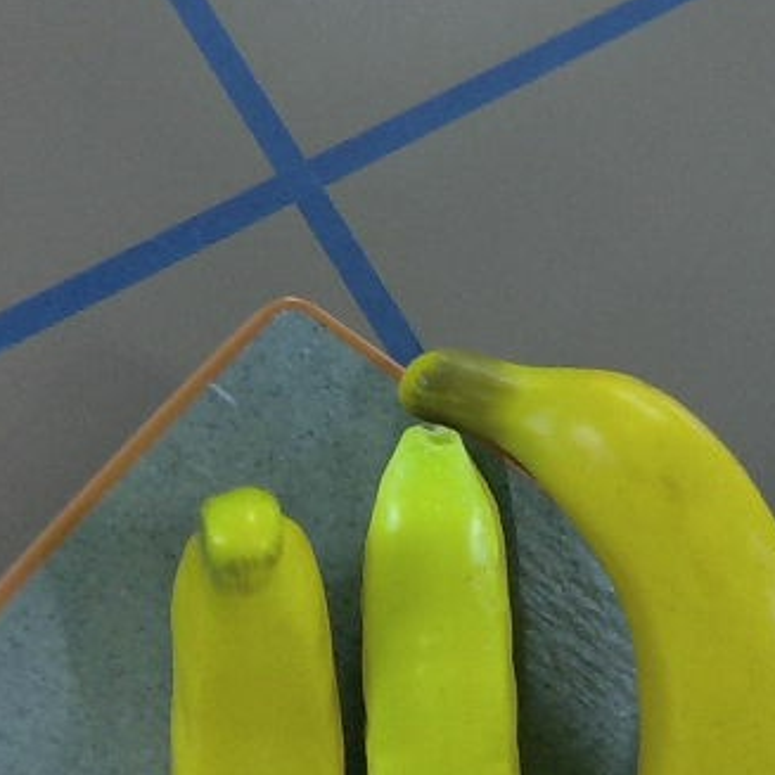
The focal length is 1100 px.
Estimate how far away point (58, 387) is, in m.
0.30
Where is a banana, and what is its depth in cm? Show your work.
Pixel: (259, 740)
Edge pixels: (175, 675), (333, 672)
Apparent size = sqrt((333 - 175)^2 + (675 - 672)^2) = 158 px
Physical size: about 3.2 cm
Depth = focal length * physical size / apparent size = 1100 * 3.2 / 158 = 22.3 cm
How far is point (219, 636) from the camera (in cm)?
21.0
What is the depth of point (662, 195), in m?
0.36
